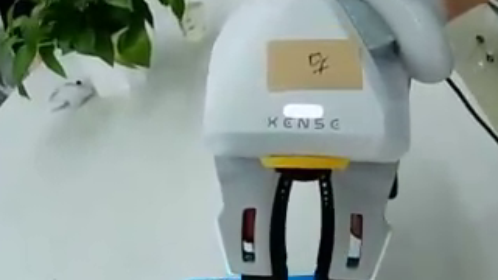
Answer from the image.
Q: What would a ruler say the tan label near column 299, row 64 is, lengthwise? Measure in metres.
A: 0.025 metres.
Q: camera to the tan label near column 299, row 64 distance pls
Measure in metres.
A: 0.083 metres.
